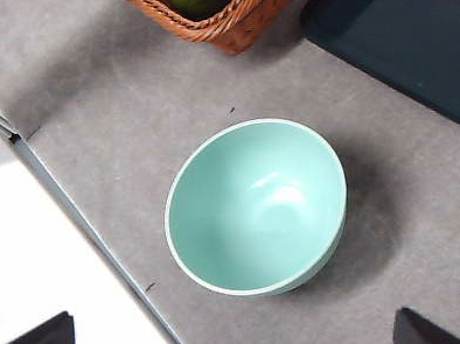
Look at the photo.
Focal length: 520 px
The gap from the gripper tips to the teal bowl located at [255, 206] is around 26 centimeters.
